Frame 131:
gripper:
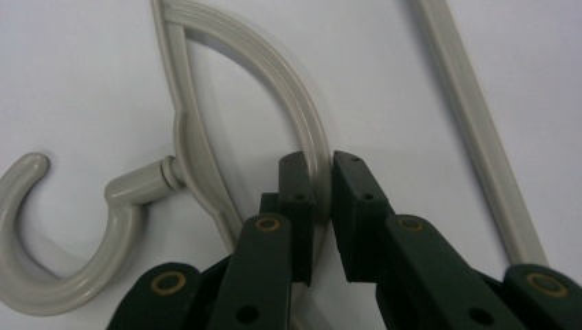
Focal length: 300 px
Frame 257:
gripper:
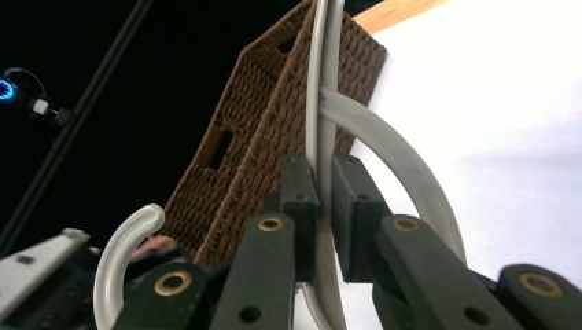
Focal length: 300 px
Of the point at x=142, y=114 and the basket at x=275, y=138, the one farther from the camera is the point at x=142, y=114.
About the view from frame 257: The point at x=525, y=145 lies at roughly 8 inches from the camera.
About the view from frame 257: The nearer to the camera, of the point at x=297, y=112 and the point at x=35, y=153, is the point at x=297, y=112.
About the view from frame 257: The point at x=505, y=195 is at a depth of 8 inches.
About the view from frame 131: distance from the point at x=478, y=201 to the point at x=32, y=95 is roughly 6 inches
